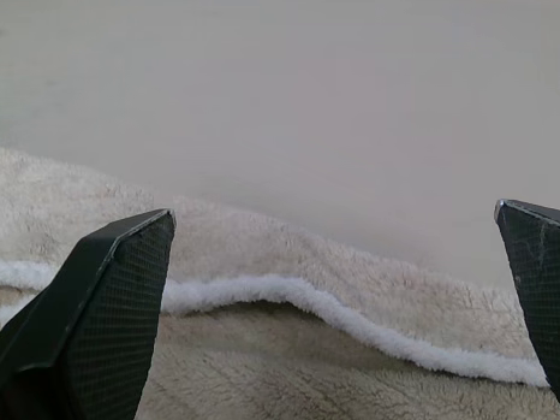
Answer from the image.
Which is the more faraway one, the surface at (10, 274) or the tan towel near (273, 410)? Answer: surface at (10, 274)
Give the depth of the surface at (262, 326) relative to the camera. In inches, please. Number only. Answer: 6.2
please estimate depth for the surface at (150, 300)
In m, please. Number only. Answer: 0.090
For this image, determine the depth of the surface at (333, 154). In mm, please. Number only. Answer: 241
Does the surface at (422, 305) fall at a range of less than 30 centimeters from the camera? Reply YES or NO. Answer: YES.
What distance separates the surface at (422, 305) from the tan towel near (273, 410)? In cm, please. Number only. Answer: 5.8
